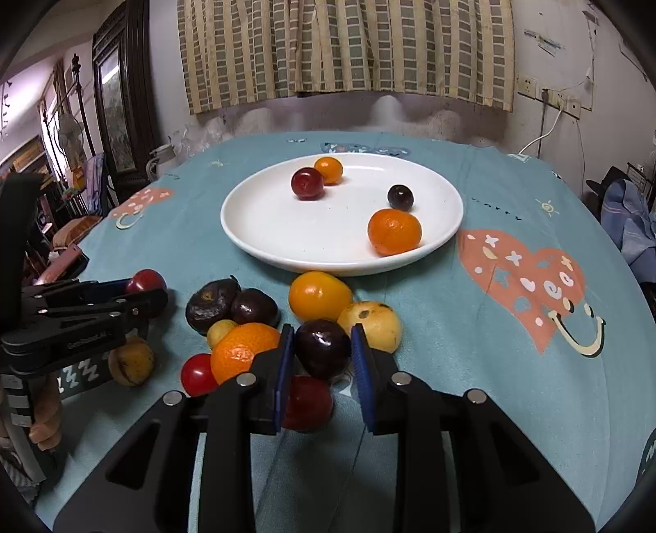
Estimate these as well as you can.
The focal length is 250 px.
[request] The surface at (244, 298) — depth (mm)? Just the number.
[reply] 163
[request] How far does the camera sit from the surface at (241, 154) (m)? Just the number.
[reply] 0.494
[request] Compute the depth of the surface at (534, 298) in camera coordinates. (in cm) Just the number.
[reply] 15.4
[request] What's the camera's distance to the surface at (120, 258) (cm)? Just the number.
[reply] 25.1
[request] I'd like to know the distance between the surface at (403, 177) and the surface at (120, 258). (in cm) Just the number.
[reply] 39.2
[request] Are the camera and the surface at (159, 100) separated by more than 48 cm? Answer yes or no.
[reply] Yes.
